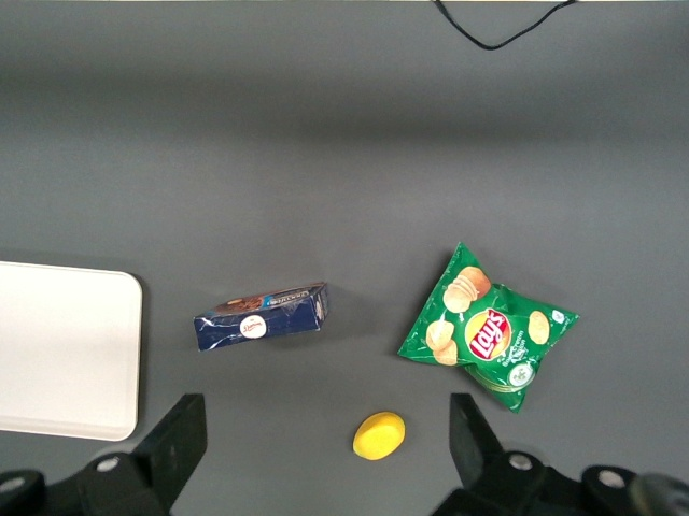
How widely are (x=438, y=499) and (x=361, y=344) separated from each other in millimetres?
280

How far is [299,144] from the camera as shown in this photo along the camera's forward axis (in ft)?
1.902

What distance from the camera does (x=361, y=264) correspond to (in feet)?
1.954

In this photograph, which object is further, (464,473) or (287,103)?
(287,103)

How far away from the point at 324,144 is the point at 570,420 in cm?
52.9

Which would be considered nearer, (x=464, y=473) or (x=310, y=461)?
(x=464, y=473)

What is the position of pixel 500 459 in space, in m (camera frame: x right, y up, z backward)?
(0.036, -0.049, -0.103)

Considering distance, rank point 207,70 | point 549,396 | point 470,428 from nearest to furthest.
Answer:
1. point 470,428
2. point 207,70
3. point 549,396

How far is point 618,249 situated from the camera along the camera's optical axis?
0.597 meters

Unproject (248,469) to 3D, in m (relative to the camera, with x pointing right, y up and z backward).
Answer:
(-0.151, -0.315, -0.630)

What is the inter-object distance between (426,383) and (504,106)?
39.8 cm

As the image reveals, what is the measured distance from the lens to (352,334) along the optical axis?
1.988 feet

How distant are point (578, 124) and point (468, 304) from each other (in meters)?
0.287

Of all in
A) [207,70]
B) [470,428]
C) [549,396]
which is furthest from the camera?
[549,396]

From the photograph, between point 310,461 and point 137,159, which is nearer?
point 137,159

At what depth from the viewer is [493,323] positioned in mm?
553

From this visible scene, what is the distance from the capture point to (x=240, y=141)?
0.579m

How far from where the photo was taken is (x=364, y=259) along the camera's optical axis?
595 millimetres

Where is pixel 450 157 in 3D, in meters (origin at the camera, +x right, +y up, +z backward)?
(0.135, 0.133, -0.581)

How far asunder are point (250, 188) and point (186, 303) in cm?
18.6

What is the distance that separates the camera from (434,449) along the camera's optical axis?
62.8 cm

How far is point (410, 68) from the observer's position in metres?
0.570

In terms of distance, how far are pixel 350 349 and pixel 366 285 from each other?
96mm
